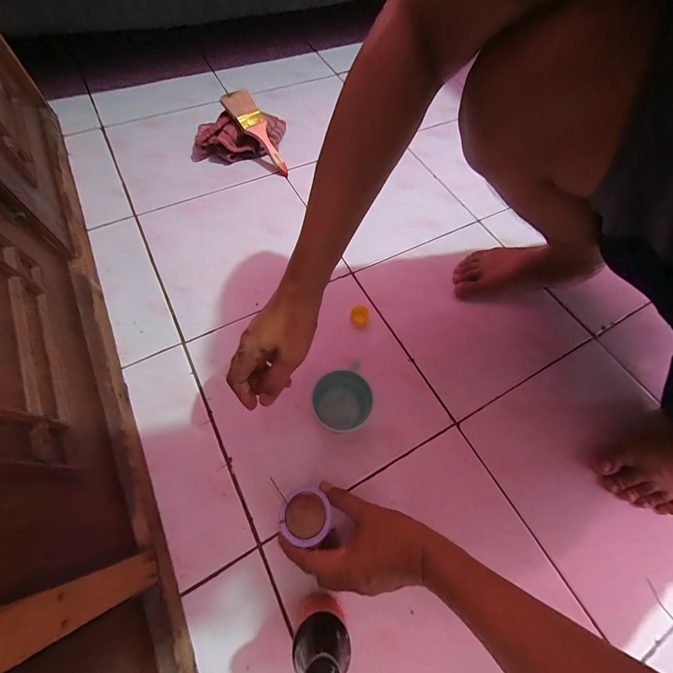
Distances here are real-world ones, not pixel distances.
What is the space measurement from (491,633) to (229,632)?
26.7cm

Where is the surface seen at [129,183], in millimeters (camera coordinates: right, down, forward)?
(-428, -318, 637)

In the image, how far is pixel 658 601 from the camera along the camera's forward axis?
36.2 cm

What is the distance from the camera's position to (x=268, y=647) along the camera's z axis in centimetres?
32.3

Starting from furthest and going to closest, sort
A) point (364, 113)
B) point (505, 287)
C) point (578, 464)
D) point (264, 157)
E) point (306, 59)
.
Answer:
point (306, 59), point (264, 157), point (505, 287), point (578, 464), point (364, 113)

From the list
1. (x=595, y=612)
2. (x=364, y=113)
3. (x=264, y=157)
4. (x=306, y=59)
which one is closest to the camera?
(x=364, y=113)

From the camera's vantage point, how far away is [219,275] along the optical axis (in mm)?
526

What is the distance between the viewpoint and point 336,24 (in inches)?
32.87

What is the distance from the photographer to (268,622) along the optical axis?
13.11 inches

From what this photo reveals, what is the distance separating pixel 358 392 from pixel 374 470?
0.10 metres

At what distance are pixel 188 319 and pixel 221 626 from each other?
1.288 ft

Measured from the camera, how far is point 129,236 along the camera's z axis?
1.866 ft

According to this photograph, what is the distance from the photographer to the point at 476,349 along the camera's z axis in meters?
0.49

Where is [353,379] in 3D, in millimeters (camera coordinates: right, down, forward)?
(22, 56, 405)

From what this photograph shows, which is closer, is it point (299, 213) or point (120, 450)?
point (120, 450)

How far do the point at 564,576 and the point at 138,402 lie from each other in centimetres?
59.3

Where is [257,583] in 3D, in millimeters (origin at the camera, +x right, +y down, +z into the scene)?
(-89, 278, 347)

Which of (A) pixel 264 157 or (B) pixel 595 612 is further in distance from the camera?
(A) pixel 264 157

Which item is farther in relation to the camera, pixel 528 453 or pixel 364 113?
pixel 528 453

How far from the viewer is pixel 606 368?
51.4 centimetres

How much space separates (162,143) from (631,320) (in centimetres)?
100.7

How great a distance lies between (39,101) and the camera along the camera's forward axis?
0.68m

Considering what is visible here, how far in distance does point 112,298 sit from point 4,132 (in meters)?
0.27
